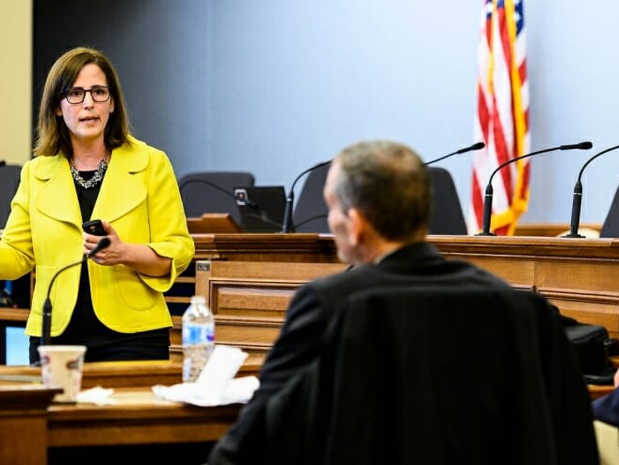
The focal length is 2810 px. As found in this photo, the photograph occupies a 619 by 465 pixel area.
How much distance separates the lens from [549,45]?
15.3m

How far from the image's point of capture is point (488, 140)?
1512 cm

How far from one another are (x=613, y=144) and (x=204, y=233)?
4.18m

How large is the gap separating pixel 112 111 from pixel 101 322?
644mm

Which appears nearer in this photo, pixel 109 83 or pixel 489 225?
pixel 109 83

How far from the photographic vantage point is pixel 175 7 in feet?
65.5

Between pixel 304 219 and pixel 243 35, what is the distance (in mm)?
5318

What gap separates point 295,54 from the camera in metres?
18.3

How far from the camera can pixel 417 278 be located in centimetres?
440

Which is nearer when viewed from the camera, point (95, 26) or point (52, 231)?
point (52, 231)

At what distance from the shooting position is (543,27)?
1534 cm

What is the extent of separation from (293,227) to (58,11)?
10.3 m

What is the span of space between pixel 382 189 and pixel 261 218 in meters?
7.12

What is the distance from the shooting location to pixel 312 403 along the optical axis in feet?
14.0

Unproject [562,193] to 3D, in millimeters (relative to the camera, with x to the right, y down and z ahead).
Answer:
(1363, -208, 15108)

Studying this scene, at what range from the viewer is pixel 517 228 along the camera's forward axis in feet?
49.7

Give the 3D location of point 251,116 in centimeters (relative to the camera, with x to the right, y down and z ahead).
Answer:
(-39, -78, 1885)

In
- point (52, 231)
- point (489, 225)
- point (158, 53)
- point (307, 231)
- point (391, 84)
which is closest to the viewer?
point (52, 231)

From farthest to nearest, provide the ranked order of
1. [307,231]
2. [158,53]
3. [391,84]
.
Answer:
[158,53] > [391,84] > [307,231]

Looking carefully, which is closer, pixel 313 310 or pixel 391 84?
pixel 313 310

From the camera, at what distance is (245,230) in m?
11.5

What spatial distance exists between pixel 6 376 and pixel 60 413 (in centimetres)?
54

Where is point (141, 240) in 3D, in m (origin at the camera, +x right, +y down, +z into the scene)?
(-0.43, 0.02, 7.15)
